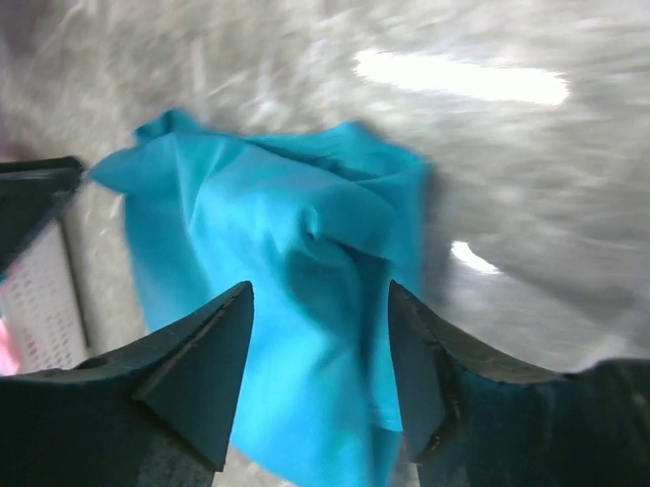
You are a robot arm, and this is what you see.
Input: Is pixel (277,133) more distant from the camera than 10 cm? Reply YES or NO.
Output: YES.
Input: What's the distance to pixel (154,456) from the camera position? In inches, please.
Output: 2.8
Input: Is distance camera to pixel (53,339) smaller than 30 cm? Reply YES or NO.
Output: NO.
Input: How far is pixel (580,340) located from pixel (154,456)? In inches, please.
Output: 5.7
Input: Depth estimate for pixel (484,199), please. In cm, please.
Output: 15.6
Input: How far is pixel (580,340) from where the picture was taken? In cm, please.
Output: 14.7
